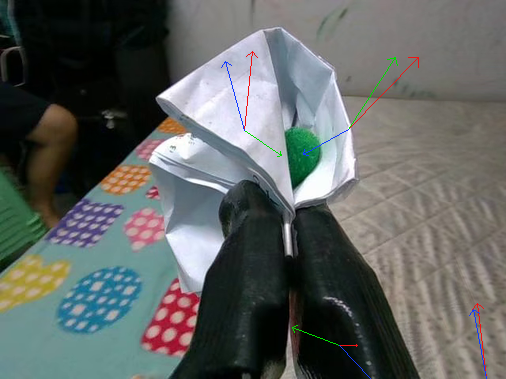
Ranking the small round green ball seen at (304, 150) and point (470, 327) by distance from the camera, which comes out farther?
Point (470, 327)

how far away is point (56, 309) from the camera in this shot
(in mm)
518 mm

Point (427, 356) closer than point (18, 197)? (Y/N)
Y

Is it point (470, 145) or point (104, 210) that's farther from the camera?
Point (470, 145)

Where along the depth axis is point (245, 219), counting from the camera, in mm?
73 mm

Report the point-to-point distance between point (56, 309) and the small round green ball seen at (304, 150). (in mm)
570 mm

